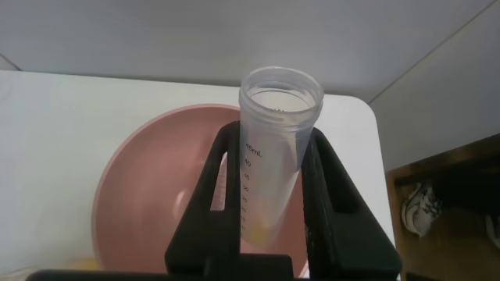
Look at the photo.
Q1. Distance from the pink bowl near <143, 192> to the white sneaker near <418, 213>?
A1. 107.8cm.

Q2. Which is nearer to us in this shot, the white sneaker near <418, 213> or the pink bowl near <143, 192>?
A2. The pink bowl.

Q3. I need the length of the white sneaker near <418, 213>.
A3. 17.2cm.

